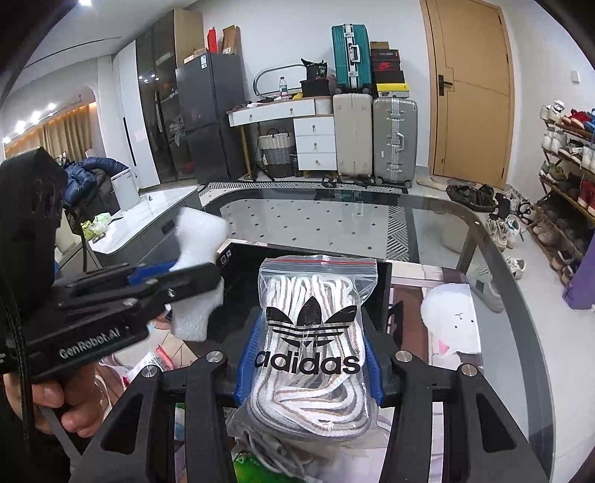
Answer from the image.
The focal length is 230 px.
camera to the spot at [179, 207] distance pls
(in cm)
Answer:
It's 94.5 cm away.
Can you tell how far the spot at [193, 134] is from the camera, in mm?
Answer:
Around 1934 mm.
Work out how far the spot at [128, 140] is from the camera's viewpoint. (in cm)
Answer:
Around 217.3 cm.
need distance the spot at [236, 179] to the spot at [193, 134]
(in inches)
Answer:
Somewhere around 28.6 in.
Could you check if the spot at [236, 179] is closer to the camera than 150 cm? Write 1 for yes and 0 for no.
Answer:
0
